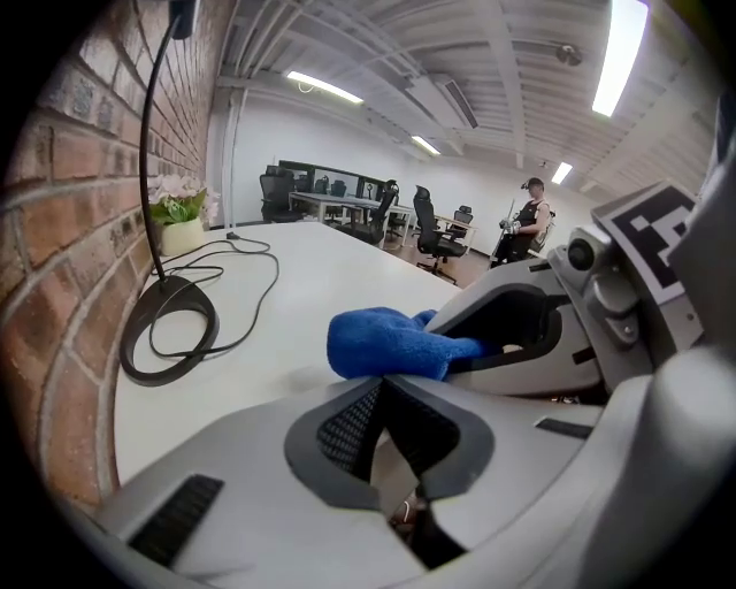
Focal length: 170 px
What's the z-distance of the point at (283, 367) from the camera? -> 0.155 meters
Which one is deeper in the image, the point at (250, 163) or the point at (464, 188)? -> the point at (464, 188)
For this image, determine the depth of the point at (236, 339). -> 0.163 meters
